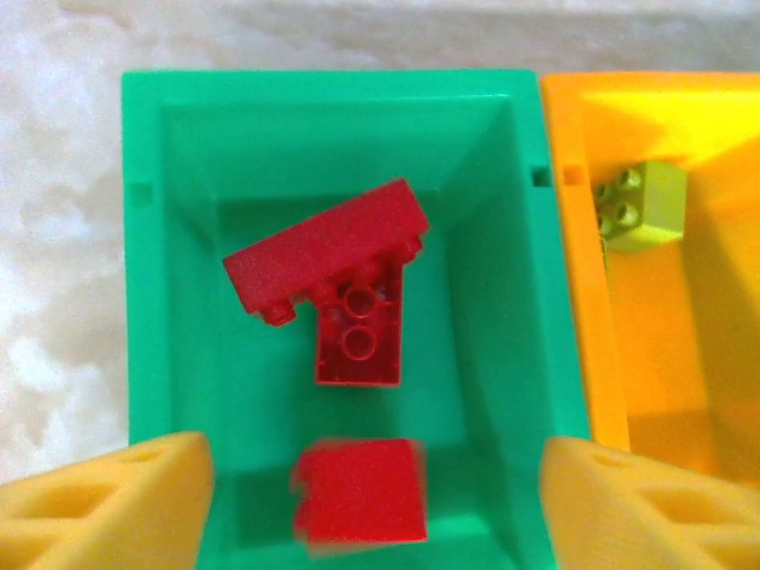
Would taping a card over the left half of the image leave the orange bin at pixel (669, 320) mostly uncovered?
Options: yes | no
yes
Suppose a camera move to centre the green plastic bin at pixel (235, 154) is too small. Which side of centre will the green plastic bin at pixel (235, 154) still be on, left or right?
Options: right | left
left
